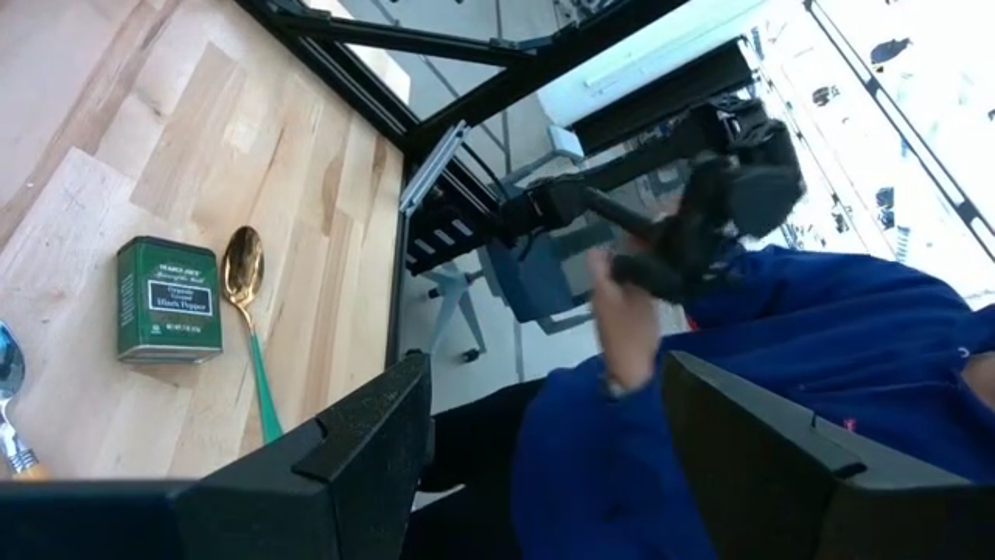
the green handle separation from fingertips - 37 cm
